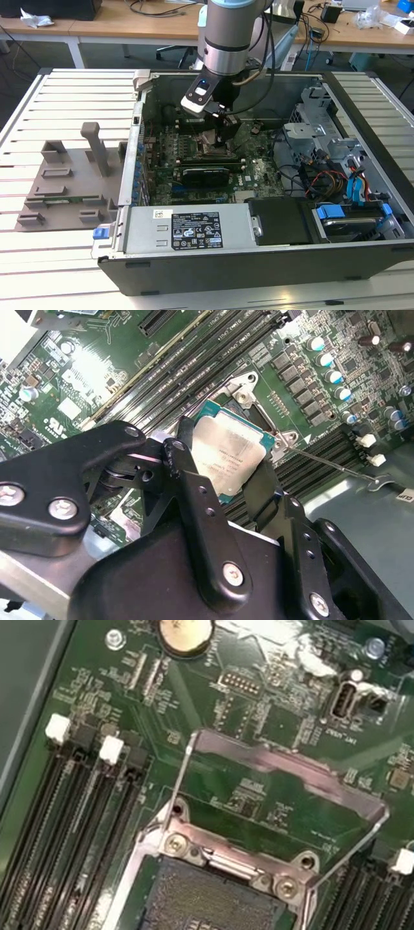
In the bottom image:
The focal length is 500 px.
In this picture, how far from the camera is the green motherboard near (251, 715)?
20.0 cm
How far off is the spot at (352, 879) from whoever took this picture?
19.4 cm
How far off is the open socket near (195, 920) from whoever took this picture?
19.4 cm
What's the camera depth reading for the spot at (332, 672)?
20.1 cm
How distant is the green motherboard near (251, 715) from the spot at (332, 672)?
3.6 cm
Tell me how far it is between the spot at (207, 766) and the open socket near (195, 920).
6.1 cm
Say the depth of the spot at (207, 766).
20.0 cm
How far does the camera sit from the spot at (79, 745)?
18.2 cm
